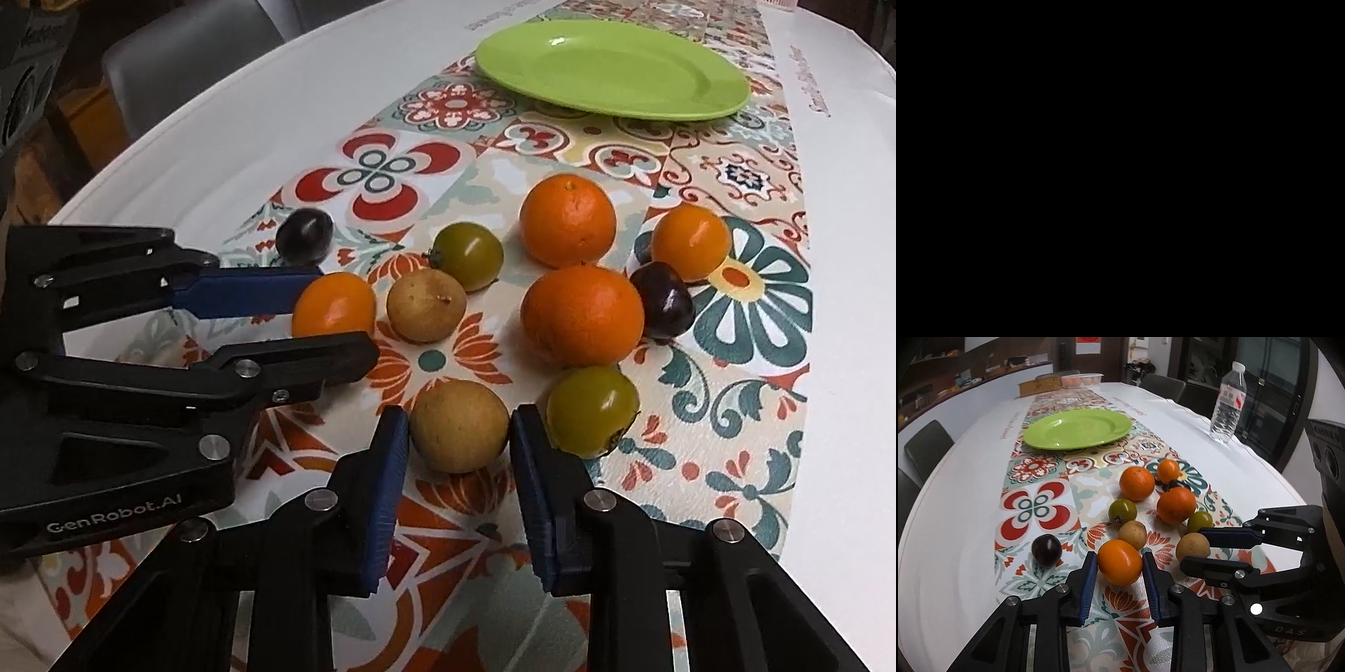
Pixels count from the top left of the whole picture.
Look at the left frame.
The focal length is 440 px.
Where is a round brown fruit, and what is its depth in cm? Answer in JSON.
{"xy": [458, 429], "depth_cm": 10.6}
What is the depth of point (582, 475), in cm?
8.3
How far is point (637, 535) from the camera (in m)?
0.061
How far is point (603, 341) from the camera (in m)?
0.123
